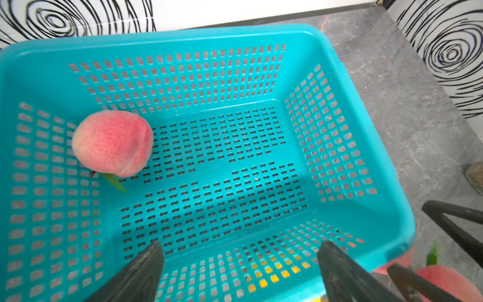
After the wrist spins the camera 360 degrees about its viewing axis, where does the pink-red round toy peach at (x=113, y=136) appear, left or right? Answer: left
Is the pink-red round toy peach closer to the right or left edge of the photo? Answer: left
Looking through the wrist camera, on which side of the gripper would you find the green leaf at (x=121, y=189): left or right? Answer: left
